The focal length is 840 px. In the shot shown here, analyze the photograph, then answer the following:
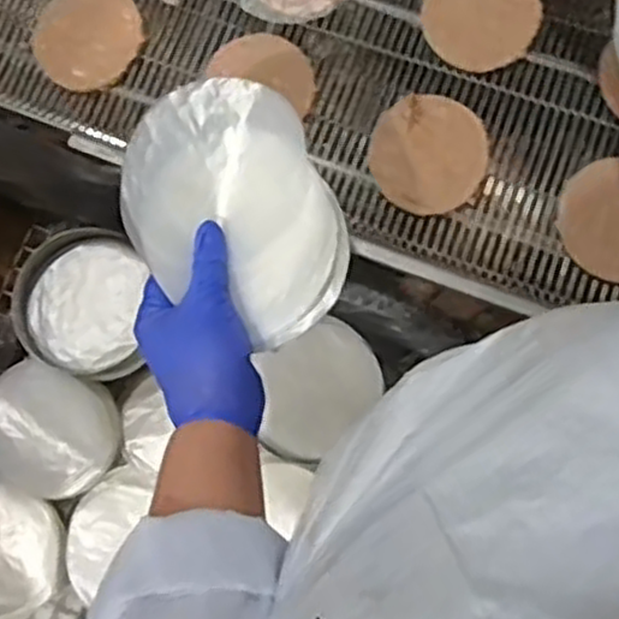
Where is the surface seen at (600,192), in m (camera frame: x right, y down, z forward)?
(0.200, -0.081, 0.578)

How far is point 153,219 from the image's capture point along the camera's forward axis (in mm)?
529

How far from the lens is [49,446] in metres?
0.88

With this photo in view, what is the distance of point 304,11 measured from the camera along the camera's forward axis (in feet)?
2.00

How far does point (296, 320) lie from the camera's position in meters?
0.52

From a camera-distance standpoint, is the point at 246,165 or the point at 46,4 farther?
the point at 46,4

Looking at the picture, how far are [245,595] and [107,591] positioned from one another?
0.07 m

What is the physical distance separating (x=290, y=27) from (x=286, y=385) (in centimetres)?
34.7

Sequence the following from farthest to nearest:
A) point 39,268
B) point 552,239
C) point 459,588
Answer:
point 39,268 → point 552,239 → point 459,588

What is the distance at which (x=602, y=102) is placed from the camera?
59.5 cm

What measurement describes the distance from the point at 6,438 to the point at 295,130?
1.708 ft

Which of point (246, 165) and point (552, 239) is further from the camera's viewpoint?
point (552, 239)

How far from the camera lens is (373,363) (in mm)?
832

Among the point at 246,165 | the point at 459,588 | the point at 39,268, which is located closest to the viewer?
the point at 459,588

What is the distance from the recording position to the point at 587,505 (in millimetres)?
213

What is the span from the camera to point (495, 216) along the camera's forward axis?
59.3 centimetres

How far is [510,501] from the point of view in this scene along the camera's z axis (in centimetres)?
22.5

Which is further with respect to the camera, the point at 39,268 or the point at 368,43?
the point at 39,268

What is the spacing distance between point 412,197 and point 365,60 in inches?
4.41

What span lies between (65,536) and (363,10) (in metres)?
0.61

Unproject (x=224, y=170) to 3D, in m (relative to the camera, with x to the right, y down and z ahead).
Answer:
(-0.055, -0.091, 0.536)

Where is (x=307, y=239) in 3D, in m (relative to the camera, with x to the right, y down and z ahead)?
(-0.002, -0.044, 0.519)

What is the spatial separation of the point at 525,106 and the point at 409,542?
441 millimetres
